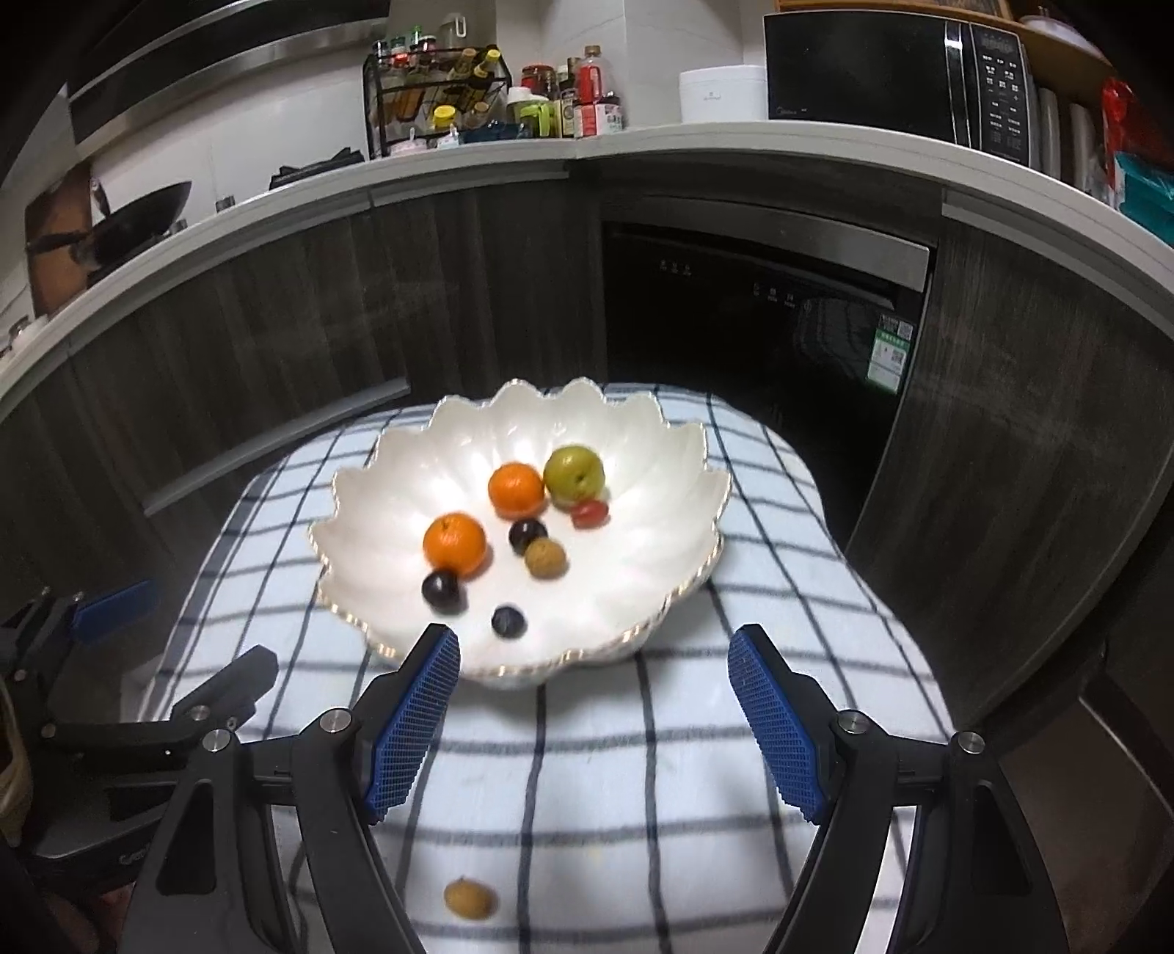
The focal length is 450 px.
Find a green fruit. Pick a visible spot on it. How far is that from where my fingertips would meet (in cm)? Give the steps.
Where the fingertips would meet: pixel (597, 630), depth ≈ 12.9 cm
Green fruit: pixel (572, 475), depth ≈ 33.3 cm
Forward = object depth - fingertip depth = 33.3 - 12.9 = 20.4 cm
Right of the fingertips ≈ -1.6 cm
Down from the fingertips ≈ -5.9 cm
Straight-line distance = sqrt(forward^2 + right^2 + down^2) = sqrt(20.4^2 + (-1.6)^2 + (-5.9)^2) = 21.3 cm
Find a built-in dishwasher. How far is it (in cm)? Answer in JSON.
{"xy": [792, 316], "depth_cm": 49.5}
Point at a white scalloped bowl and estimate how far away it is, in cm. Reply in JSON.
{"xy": [658, 548], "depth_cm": 30.8}
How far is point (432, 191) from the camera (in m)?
0.563
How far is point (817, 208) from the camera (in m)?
0.385
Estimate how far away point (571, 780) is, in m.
0.202
